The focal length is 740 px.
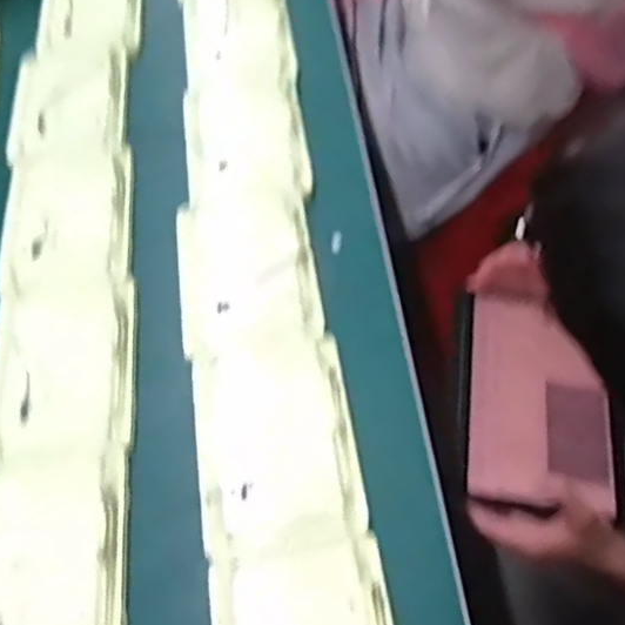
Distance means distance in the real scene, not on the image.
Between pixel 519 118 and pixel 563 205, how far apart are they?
47.5 centimetres

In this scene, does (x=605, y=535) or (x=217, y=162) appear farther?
(x=605, y=535)

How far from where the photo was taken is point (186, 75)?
65.8 centimetres

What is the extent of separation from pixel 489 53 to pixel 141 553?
0.64 metres

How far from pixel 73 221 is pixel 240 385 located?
19.4cm

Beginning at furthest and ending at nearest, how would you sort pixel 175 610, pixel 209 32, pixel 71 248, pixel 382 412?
pixel 209 32, pixel 71 248, pixel 382 412, pixel 175 610

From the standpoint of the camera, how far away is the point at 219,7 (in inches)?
27.45

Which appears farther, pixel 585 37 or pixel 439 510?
pixel 585 37

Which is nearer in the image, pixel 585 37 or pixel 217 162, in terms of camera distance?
pixel 217 162

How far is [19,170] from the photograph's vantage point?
0.60 metres

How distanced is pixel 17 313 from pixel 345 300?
23.5cm

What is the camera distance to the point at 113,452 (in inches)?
18.39

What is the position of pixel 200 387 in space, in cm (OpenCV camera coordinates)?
(-7.5, 5.0, 49.3)

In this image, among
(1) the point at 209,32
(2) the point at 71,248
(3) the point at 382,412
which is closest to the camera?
(3) the point at 382,412

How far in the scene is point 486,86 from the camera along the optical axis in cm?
84.0

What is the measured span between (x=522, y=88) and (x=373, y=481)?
0.56 m

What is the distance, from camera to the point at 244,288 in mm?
530

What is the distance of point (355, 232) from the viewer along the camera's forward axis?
0.56 m

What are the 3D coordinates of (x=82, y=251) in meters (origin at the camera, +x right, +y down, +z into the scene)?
(-0.172, -0.045, 0.551)

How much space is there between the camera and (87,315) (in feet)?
1.73

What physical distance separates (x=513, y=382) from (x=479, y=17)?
1.289ft

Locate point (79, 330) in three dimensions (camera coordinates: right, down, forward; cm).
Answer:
(-16.5, 1.3, 52.1)

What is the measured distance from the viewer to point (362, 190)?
58.7cm
